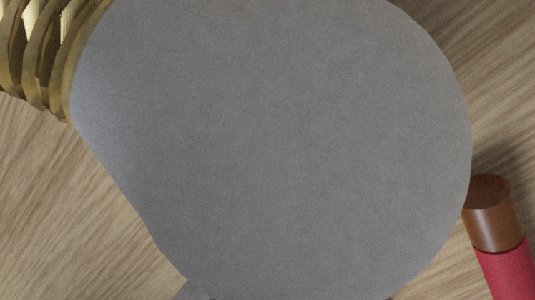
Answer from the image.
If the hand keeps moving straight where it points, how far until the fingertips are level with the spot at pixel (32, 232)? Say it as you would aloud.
twenty-one millimetres
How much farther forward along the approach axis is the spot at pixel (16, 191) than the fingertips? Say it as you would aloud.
nineteen millimetres
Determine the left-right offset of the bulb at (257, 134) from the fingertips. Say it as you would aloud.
right: eleven millimetres
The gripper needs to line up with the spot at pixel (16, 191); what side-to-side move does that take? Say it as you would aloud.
left: seventy-eight millimetres
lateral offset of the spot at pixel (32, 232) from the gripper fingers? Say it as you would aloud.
left: eighty millimetres
